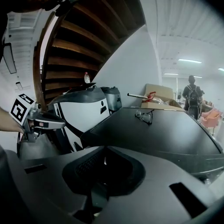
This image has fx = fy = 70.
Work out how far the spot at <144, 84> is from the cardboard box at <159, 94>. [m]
0.381 metres
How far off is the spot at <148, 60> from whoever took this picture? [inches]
42.8 inches
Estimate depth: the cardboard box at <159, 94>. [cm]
111.3 centimetres
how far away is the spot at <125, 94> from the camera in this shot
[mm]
1532 millimetres
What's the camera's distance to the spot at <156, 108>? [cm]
52.1 centimetres
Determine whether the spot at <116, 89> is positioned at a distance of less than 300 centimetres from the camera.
Yes
